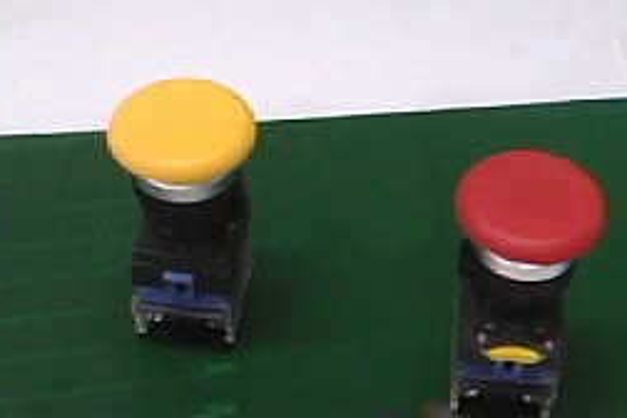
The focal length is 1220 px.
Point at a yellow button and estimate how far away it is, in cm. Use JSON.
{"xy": [180, 130], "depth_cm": 31.2}
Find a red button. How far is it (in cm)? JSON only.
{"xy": [528, 205], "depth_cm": 30.7}
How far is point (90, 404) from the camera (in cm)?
34.3
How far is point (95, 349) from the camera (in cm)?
35.5
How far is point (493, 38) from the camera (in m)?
0.579
